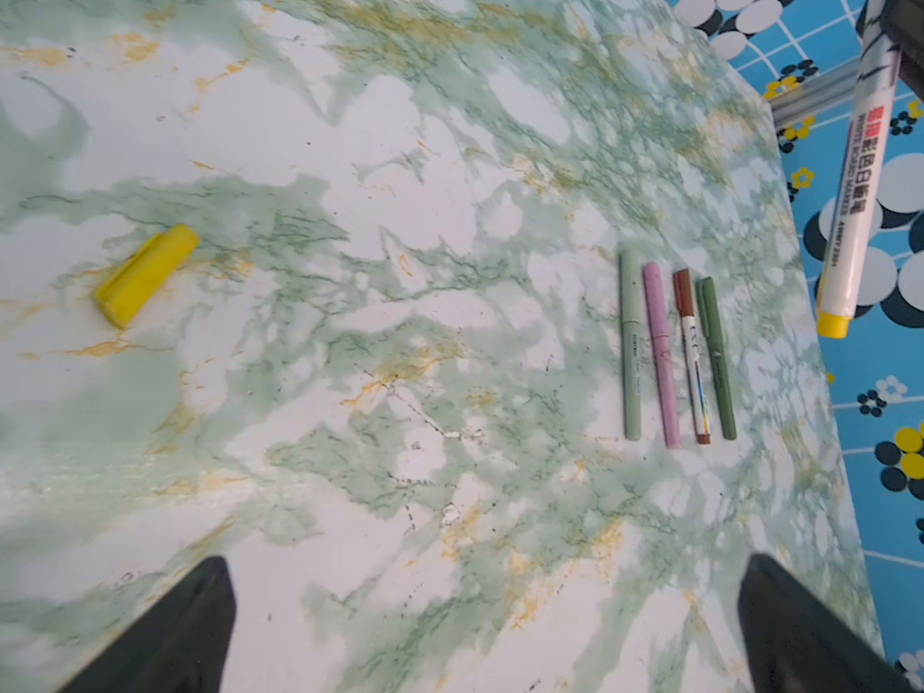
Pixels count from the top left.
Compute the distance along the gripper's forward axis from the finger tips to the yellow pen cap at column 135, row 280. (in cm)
11.1 centimeters.
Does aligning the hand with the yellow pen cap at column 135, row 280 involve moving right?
No.
